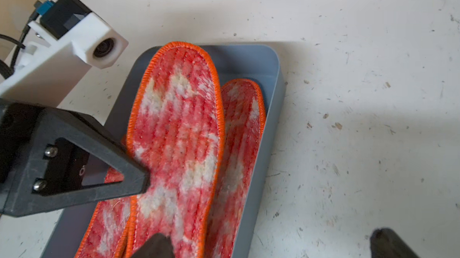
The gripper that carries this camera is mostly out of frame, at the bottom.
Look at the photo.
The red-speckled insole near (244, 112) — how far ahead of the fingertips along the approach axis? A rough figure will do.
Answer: approximately 16 centimetres
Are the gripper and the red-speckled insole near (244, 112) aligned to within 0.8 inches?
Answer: no
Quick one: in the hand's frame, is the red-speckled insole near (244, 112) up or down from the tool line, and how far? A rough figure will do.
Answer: down by 3 centimetres
